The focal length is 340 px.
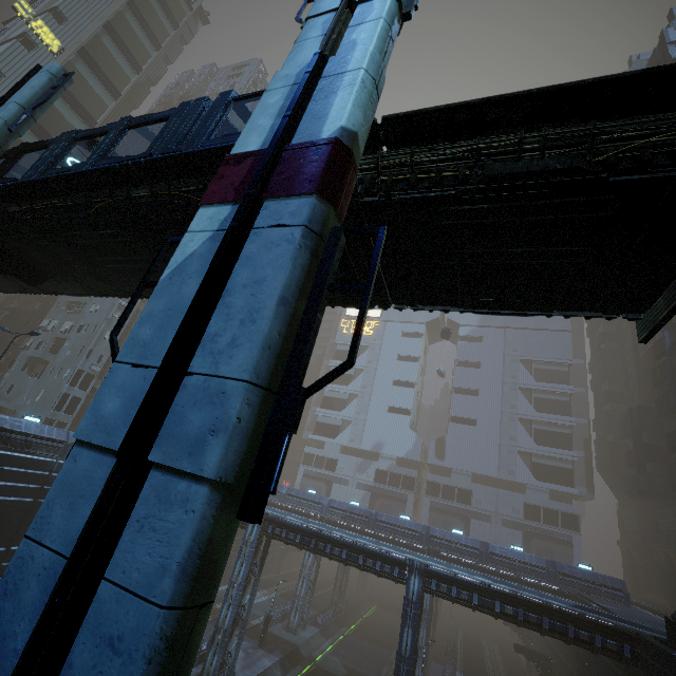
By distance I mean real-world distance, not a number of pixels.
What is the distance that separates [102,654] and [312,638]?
47.5m

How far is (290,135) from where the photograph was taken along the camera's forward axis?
16.8 ft

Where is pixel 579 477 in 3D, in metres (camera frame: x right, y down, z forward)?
(41.68, 24.17, 58.38)

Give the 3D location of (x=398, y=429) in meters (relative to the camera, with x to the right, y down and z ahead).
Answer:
(12.35, 18.58, 68.75)

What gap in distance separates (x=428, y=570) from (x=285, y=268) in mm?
27000

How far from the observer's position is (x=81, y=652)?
260 cm

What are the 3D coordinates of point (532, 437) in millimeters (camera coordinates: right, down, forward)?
(35278, 18069, 61188)

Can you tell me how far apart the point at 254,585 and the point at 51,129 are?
52.5 metres

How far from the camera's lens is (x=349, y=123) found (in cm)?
495

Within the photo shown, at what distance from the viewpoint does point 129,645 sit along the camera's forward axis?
2512mm

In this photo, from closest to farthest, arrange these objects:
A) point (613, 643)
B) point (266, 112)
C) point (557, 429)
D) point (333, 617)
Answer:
1. point (266, 112)
2. point (613, 643)
3. point (333, 617)
4. point (557, 429)

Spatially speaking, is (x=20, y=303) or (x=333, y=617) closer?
(x=333, y=617)

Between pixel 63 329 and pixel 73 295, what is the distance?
3663 centimetres

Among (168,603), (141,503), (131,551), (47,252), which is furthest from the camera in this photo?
(47,252)

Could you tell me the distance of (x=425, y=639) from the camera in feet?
110

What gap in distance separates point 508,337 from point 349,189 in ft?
245

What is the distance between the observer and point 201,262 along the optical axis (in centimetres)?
435

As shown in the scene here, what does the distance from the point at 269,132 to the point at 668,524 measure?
6487 centimetres

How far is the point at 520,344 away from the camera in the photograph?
227 feet

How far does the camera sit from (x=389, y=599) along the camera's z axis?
204 ft

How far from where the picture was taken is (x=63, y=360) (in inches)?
1613

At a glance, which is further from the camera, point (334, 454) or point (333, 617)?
point (334, 454)

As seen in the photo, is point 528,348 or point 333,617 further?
point 528,348
